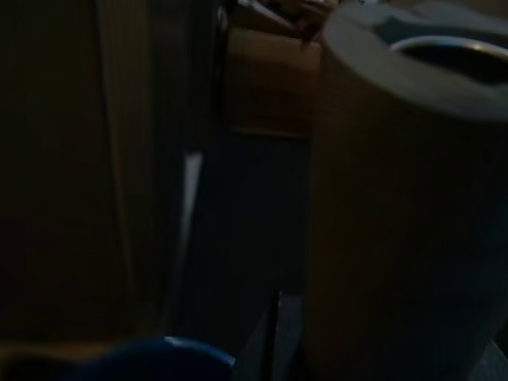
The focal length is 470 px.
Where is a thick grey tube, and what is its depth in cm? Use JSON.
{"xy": [448, 178], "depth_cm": 5.4}
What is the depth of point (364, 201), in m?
0.060
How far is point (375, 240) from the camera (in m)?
0.063
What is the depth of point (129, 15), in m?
0.521
